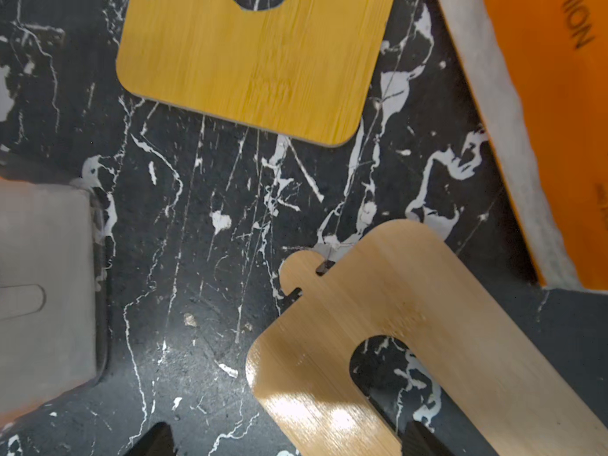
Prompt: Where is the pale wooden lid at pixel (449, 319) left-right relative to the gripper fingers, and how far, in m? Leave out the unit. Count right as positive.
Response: +0.072

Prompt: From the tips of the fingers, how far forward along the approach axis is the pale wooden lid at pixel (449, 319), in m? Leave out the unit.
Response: 0.048

